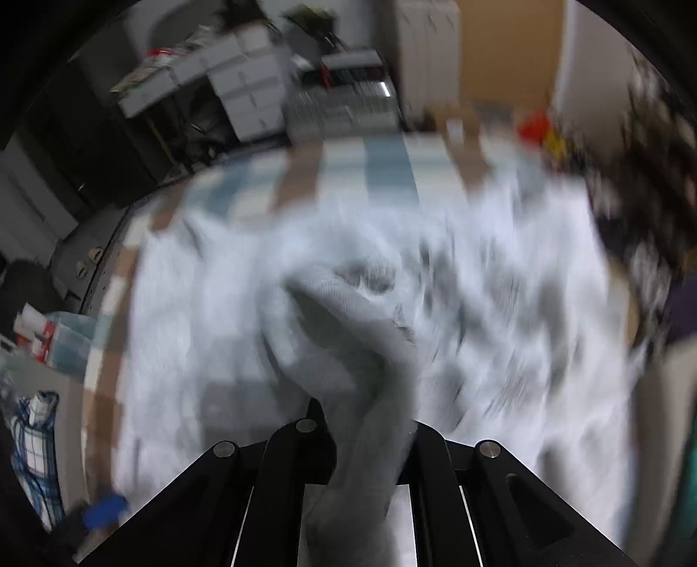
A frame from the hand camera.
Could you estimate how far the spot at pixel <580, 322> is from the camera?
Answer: 6.2 inches, roughly.
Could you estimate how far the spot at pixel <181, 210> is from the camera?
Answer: 13.0 inches, roughly.
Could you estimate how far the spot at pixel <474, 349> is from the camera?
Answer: 6.4 inches, roughly.
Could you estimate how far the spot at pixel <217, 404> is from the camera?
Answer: 6.1 inches, roughly.
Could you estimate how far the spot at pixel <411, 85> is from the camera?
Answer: 33.6 inches, roughly.
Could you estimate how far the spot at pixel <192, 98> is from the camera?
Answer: 42.0 inches, roughly.
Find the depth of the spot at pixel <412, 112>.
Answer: Looks like 38.0 inches.
